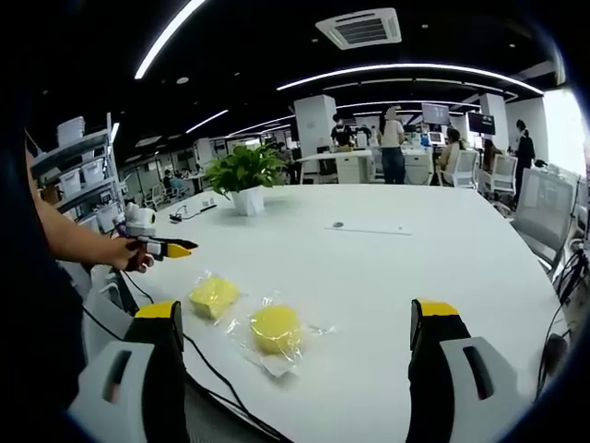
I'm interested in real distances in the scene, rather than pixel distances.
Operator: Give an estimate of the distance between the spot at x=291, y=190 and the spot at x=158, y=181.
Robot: 5.72 metres
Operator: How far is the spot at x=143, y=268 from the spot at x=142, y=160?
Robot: 6.25 metres
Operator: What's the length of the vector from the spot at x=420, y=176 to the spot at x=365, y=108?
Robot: 4.22 metres
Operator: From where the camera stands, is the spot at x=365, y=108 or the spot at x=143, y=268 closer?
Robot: The spot at x=143, y=268
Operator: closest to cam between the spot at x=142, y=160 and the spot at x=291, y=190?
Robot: The spot at x=291, y=190
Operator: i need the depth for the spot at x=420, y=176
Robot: 2.58 metres
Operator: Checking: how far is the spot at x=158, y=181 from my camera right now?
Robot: 4.87 metres
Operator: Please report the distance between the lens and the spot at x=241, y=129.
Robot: 5.46 metres
